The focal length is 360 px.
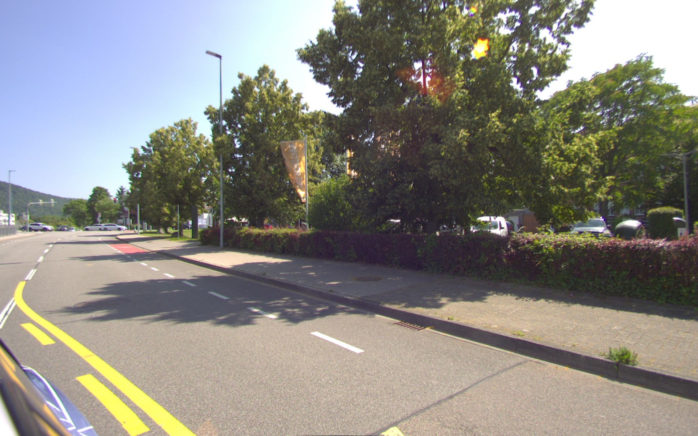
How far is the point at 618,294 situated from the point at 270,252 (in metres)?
12.4

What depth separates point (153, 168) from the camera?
3085 centimetres

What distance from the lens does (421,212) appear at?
12.0 m

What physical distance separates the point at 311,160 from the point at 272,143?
338 centimetres

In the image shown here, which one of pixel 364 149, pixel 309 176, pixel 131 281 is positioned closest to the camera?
pixel 131 281

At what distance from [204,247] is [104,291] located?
42.0ft

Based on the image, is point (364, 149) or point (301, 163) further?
point (301, 163)

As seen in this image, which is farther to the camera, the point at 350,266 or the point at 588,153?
the point at 350,266

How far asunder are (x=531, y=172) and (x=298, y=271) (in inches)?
257

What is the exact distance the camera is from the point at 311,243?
13.0 m

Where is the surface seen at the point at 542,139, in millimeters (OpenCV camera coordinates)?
(4801, -1808, 8743)

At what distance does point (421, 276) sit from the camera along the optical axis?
894 centimetres

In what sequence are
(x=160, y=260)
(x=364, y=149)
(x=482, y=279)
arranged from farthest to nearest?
(x=160, y=260), (x=364, y=149), (x=482, y=279)

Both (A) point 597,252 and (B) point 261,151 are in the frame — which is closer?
(A) point 597,252

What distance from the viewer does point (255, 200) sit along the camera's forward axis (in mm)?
20636

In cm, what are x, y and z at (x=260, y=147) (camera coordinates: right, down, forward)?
(-484, -393, 2109)

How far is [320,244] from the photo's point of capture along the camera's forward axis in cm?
1258

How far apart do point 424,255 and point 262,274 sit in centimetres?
443

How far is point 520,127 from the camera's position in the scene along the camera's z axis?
28.2 feet

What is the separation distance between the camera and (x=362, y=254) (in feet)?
35.9

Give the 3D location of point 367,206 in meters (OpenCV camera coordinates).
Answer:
(0.72, -0.29, 11.06)

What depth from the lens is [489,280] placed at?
784 centimetres

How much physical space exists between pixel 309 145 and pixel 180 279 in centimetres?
1309
